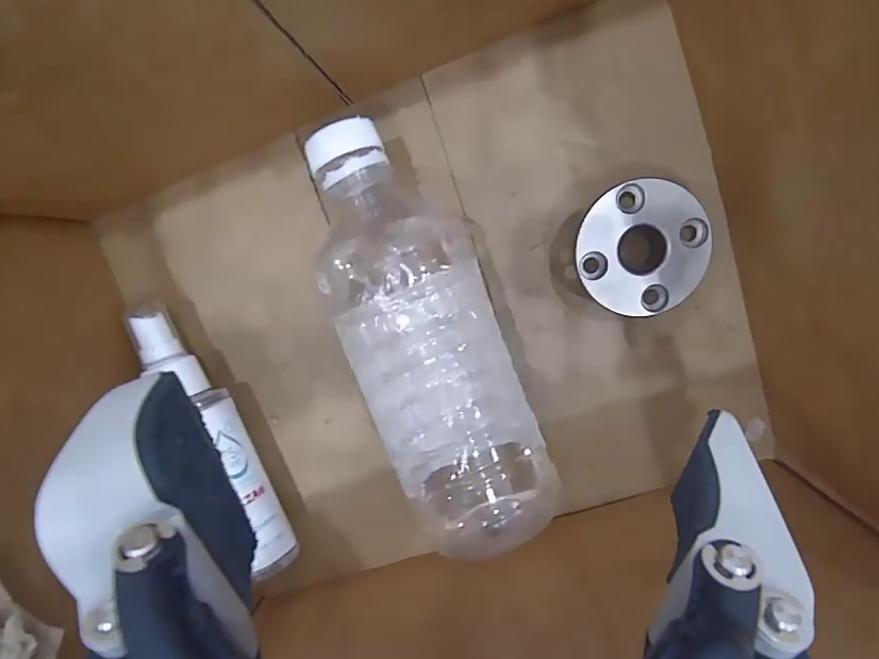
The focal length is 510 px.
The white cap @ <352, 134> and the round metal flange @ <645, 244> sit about 5.3 inches from each other.
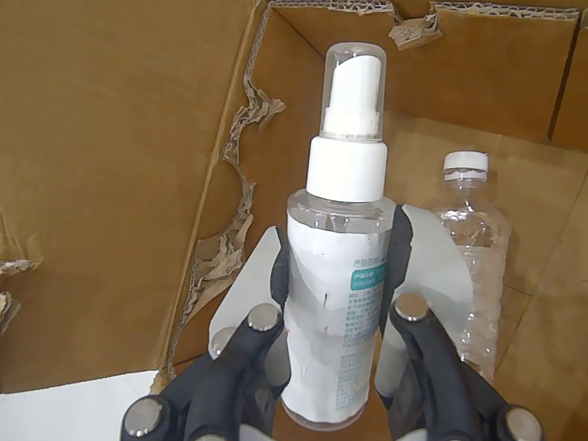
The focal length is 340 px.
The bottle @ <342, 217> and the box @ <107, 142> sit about 4.6 inches from each other.
